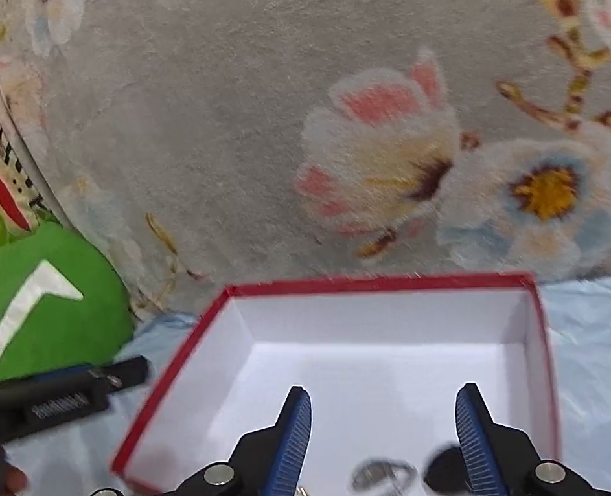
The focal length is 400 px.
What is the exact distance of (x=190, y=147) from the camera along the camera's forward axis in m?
0.439

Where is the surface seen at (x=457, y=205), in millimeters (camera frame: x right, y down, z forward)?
(154, -46, 392)

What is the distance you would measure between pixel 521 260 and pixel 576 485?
1.286 feet

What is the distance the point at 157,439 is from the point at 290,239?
272 mm

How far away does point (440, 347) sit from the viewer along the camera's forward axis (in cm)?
38.5

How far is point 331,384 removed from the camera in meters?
0.394

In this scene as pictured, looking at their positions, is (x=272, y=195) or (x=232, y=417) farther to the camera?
(x=272, y=195)

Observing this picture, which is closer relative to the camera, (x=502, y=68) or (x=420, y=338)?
(x=502, y=68)

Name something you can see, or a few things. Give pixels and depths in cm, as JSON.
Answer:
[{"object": "box", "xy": [173, 375], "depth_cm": 35.9}, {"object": "blurred watch", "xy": [387, 478], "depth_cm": 28.2}]

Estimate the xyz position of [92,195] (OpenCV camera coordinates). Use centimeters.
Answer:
(-31.9, -8.5, 53.8)

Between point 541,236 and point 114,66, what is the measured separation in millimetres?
518

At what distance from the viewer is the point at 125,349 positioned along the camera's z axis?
599mm

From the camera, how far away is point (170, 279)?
587 millimetres

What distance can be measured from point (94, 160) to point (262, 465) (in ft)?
1.740

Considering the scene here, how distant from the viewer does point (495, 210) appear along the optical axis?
379 millimetres

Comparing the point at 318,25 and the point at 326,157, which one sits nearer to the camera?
the point at 318,25

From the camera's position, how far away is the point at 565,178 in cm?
32.7

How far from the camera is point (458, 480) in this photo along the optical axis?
0.247 metres
